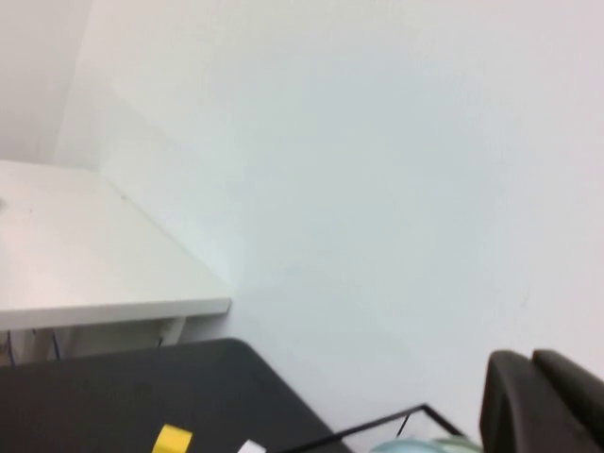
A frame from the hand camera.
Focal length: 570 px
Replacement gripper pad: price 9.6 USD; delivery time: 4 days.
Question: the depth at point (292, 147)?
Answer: Around 37.1 inches

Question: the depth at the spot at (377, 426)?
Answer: Around 31.7 inches

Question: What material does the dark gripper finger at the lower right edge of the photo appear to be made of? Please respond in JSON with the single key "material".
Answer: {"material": "plastic or rubber"}

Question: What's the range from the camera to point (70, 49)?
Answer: Around 54.6 inches

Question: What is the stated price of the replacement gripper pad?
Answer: The stated price of the replacement gripper pad is 9.6 USD.

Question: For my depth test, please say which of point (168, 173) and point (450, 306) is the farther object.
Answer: Point (168, 173)

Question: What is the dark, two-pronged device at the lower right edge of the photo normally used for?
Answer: It is normally used for grasping and holding objects.

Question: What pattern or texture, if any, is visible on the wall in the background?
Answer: Plain and smooth, without a pattern

